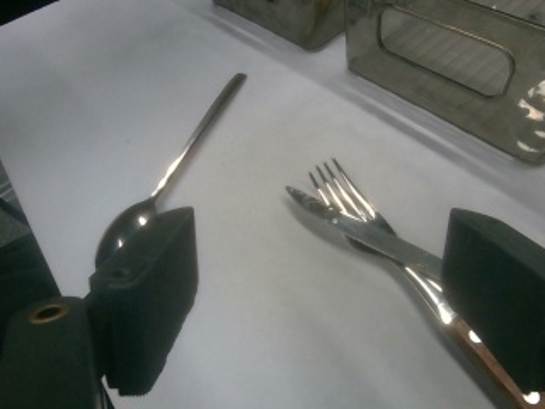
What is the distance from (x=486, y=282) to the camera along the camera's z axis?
82 mm

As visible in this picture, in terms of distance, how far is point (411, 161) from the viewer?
8.73 inches

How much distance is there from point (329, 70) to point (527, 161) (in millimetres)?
149

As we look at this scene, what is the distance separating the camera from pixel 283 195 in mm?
225

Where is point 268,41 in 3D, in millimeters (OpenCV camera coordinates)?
(-3, -139, 315)

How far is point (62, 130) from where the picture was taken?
0.973 feet

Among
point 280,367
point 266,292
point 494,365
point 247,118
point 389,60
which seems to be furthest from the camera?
point 247,118

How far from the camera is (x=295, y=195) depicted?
0.706 ft

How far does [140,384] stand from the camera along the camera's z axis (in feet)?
0.232

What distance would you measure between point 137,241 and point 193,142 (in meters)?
0.188

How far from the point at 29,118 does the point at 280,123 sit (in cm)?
21.3

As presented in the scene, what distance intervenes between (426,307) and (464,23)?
0.141m

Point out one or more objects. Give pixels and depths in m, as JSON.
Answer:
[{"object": "fork", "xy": [346, 200], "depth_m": 0.215}, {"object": "wooden-handled knife", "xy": [389, 247], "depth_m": 0.185}, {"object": "spoon", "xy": [172, 166], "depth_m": 0.252}]

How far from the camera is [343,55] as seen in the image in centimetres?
28.9

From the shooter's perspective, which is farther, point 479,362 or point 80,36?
point 80,36

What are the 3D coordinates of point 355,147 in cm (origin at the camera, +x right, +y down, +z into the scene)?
(5.3, -3.6, 23.5)

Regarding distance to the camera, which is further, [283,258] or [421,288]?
[283,258]

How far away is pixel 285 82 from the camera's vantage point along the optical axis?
0.282m
